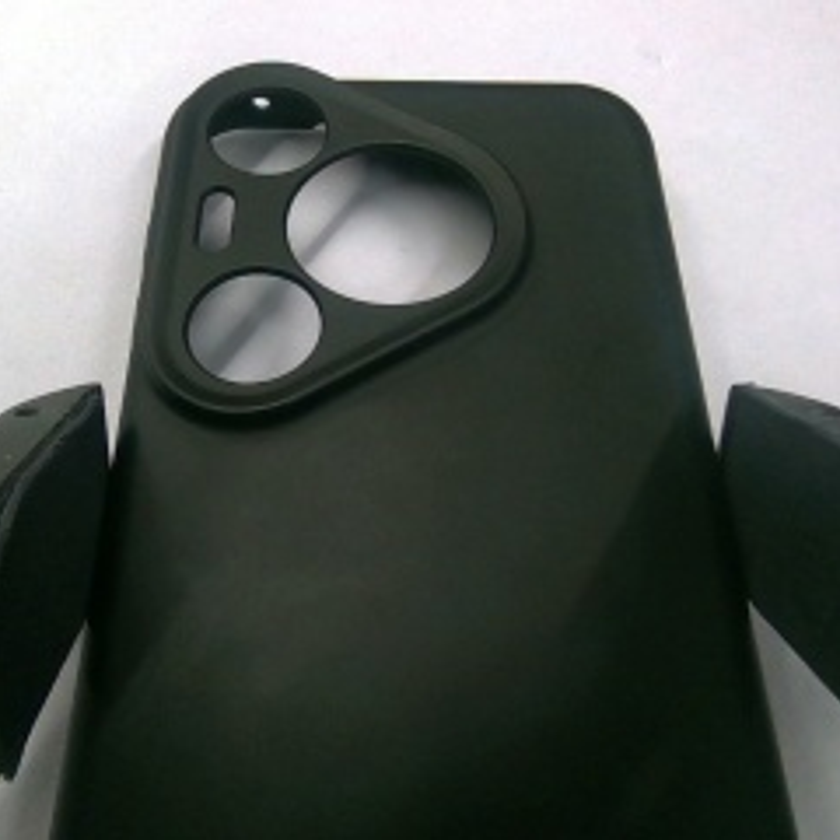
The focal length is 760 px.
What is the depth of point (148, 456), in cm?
8.7
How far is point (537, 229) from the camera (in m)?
0.100
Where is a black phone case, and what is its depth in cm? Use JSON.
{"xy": [421, 649], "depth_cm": 7.7}
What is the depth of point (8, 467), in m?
0.071
